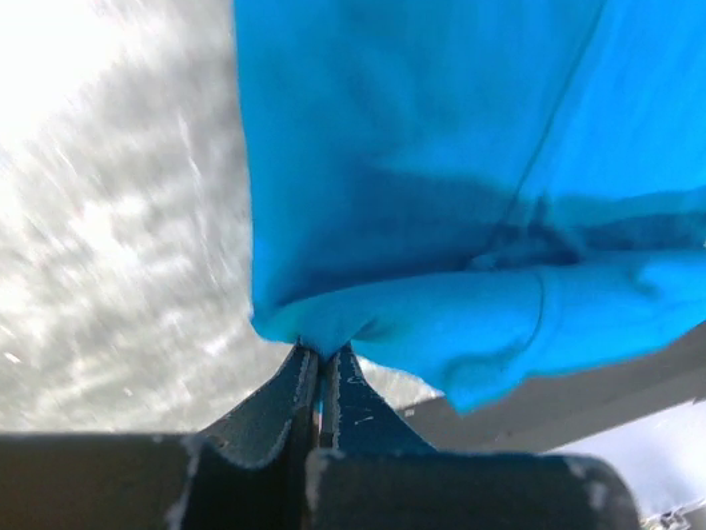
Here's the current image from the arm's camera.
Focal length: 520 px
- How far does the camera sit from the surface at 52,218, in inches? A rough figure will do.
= 6
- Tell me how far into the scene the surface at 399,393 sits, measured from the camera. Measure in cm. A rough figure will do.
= 27
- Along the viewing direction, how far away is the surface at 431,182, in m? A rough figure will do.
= 0.18
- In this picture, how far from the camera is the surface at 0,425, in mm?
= 199
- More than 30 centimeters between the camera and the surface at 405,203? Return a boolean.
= false
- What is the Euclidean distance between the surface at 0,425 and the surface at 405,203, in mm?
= 177
